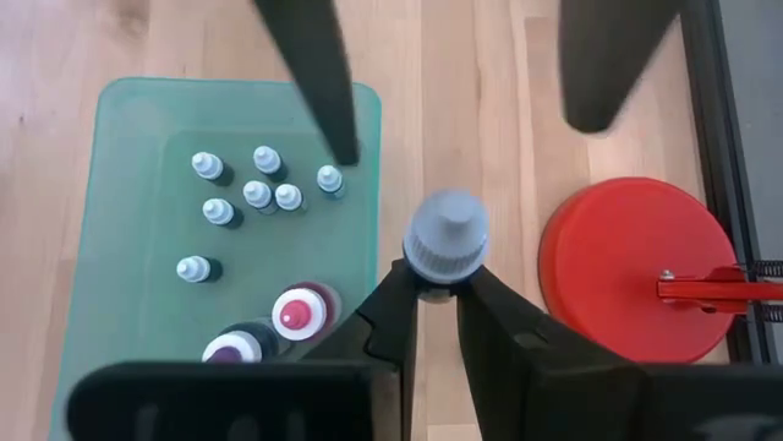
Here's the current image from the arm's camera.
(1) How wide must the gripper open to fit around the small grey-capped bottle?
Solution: about 1.7cm
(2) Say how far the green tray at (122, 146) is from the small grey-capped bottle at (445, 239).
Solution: about 31.6cm
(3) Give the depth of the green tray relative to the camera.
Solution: about 30.1cm
